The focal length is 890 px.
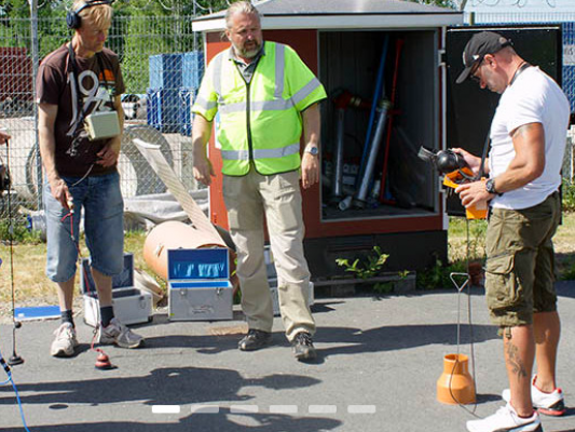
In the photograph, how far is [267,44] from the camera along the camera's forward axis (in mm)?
5620

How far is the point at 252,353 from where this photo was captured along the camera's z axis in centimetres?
566

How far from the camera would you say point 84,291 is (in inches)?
254

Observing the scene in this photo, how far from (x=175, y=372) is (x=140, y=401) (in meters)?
0.52

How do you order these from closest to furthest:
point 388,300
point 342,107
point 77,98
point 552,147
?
point 552,147
point 77,98
point 388,300
point 342,107

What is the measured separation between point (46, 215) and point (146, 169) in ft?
15.5

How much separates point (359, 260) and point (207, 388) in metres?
2.53

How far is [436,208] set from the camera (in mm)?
7496

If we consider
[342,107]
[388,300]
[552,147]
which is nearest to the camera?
[552,147]

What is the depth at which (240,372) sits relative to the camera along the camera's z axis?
209 inches

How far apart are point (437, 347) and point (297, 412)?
1470mm

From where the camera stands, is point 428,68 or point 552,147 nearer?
point 552,147

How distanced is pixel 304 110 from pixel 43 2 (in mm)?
6169

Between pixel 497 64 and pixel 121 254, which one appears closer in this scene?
pixel 497 64

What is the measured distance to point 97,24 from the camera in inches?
209

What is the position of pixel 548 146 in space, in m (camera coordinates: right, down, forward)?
(1.20, -0.32, 4.12)

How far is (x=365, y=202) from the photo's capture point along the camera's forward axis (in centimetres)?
820

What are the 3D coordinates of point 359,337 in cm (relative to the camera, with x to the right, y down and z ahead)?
(49, 82, 602)

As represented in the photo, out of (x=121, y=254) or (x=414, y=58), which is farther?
(x=414, y=58)

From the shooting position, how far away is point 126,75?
10.1 meters

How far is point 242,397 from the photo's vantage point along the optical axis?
485 cm

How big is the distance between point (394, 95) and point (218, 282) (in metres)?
2.83

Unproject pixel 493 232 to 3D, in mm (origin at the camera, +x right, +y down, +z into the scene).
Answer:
(986, 80, 4272)
